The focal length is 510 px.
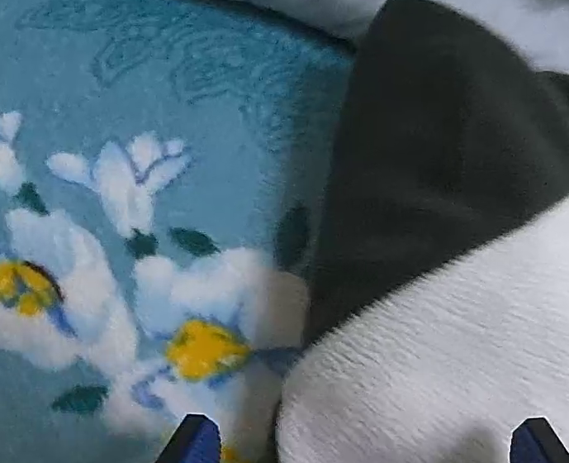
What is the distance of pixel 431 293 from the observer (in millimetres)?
134

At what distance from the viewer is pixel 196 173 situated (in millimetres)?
198

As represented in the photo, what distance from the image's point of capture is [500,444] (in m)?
0.119

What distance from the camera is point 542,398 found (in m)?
0.122

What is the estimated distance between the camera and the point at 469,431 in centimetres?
12.1

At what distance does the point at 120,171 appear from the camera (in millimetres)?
192
